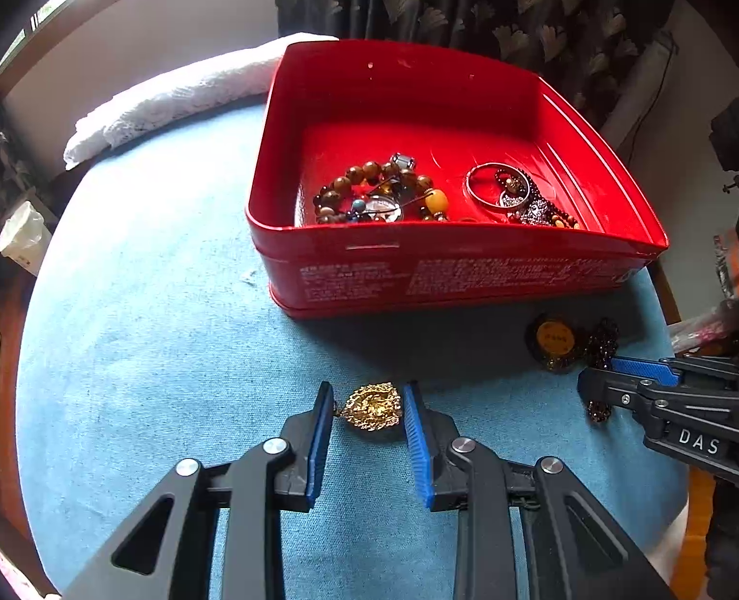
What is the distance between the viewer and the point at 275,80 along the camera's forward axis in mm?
137

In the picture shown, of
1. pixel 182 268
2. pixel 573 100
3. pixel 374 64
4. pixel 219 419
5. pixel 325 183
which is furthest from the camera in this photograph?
pixel 573 100

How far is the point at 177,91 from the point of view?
195 millimetres

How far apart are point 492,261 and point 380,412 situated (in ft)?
0.26

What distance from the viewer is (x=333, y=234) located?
3.49 inches

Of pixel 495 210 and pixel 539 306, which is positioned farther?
pixel 495 210

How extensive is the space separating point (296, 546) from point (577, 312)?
21.1 cm

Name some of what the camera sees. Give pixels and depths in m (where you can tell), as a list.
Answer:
- gold pendant (372, 410): 0.121 m
- red tin (465, 270): 0.118 m
- white lace cloth (174, 105)
- brown bead bracelet (378, 192)
- blue cloth (150, 323): 0.135 m
- metal bangle (496, 185)

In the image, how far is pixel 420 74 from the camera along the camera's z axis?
22.2 centimetres

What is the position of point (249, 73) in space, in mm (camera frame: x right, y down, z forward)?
(-118, -227, 214)

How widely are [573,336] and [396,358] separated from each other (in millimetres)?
112

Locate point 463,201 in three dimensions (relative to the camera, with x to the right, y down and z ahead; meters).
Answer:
(0.065, -0.069, 0.192)

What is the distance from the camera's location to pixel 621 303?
17.2 cm

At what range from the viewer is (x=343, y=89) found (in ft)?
0.75

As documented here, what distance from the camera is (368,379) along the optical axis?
5.33 inches

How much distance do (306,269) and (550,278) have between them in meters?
0.12

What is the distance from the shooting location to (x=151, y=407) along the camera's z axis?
0.12 metres

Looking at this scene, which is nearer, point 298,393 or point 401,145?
point 298,393
